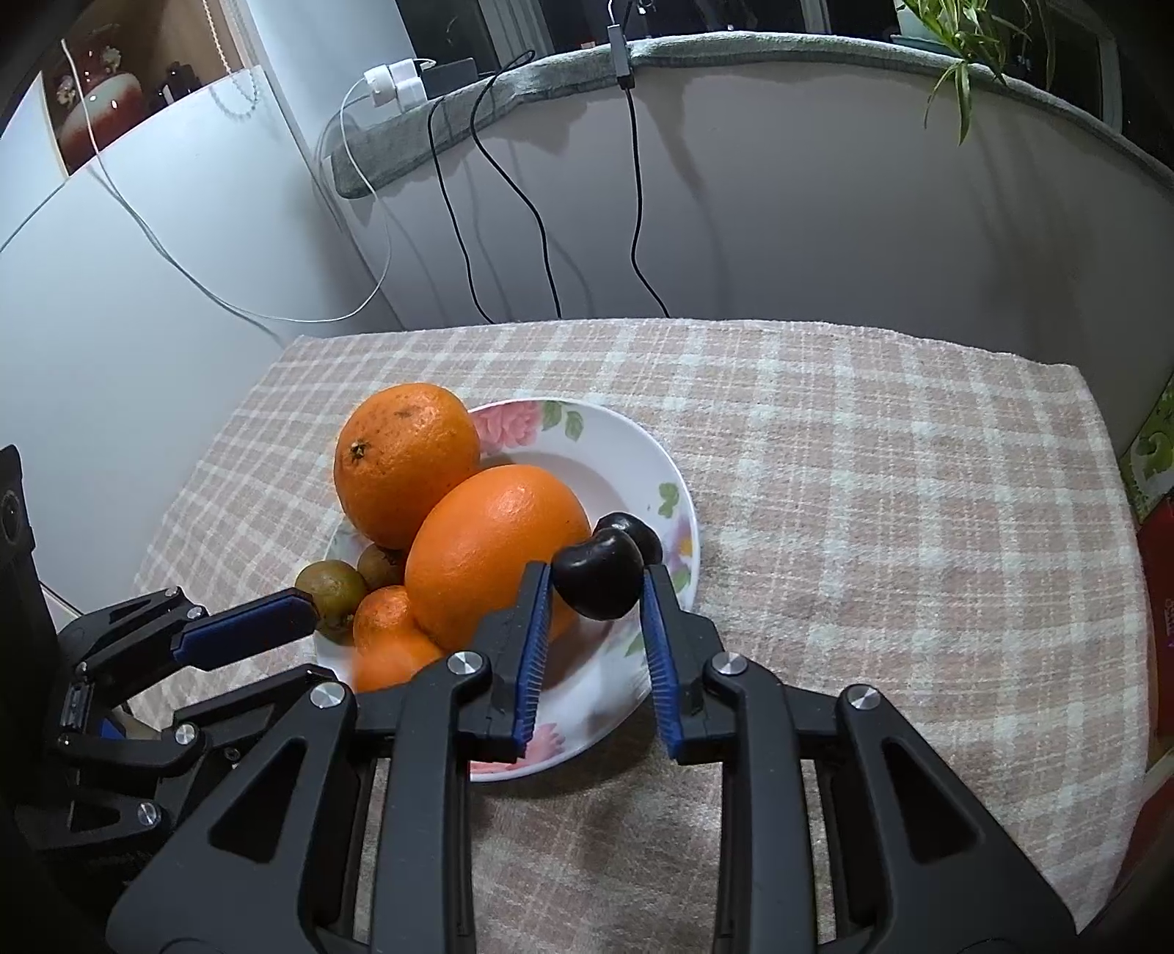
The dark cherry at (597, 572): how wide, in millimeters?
about 24 mm
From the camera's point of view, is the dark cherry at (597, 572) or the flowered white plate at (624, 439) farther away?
the flowered white plate
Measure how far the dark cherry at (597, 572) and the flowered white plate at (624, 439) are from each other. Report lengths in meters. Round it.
about 0.10 m
